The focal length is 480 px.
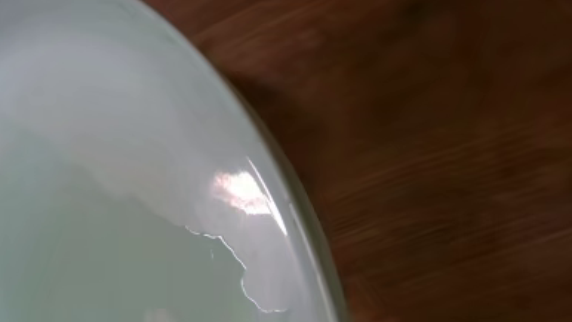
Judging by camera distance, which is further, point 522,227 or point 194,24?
point 194,24

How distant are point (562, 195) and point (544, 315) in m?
0.063

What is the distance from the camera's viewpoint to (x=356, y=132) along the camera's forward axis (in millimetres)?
261

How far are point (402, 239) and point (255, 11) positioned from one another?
151 mm

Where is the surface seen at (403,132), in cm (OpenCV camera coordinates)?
(6.3, -1.5, 25.2)

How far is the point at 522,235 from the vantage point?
23.1 centimetres

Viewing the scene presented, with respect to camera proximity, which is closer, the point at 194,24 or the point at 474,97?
the point at 474,97

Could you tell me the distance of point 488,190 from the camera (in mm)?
237

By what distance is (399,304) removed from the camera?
25.4cm

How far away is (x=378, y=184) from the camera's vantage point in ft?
0.844

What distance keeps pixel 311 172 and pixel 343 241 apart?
0.137 feet

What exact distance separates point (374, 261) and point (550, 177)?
0.335ft

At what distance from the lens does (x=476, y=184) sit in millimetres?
239

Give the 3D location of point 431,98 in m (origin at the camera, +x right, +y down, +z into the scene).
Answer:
(0.077, -0.033, 0.246)

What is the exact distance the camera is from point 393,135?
0.833ft

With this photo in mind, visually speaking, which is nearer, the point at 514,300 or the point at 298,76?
the point at 514,300

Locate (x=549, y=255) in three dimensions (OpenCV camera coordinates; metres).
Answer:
(0.134, 0.048, 0.226)

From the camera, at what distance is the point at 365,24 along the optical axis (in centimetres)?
25.8

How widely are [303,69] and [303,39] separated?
1.6cm

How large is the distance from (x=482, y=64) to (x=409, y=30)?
0.042 metres

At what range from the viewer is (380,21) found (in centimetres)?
25.5
